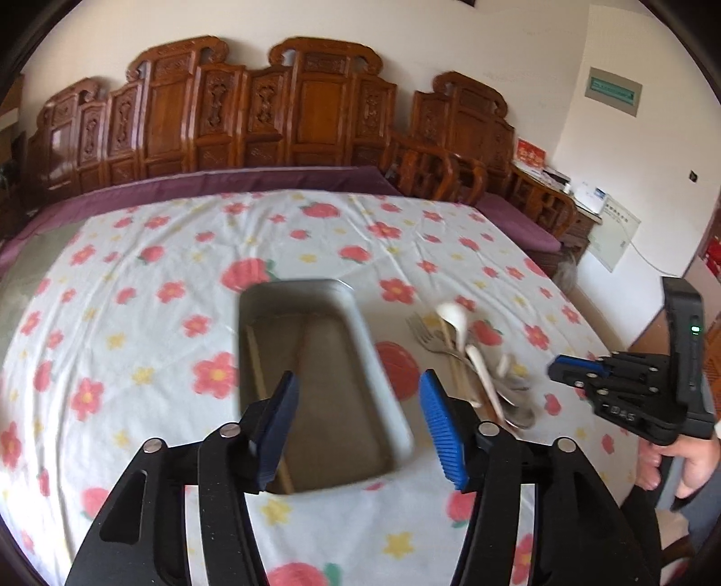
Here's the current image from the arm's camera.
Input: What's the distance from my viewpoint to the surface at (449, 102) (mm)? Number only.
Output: 1100
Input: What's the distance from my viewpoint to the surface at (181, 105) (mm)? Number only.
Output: 770
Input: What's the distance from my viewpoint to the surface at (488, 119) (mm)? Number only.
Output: 1181
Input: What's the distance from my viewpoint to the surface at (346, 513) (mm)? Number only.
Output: 180
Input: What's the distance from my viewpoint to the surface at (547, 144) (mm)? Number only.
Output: 1373
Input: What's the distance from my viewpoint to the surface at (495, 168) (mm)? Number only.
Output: 1357
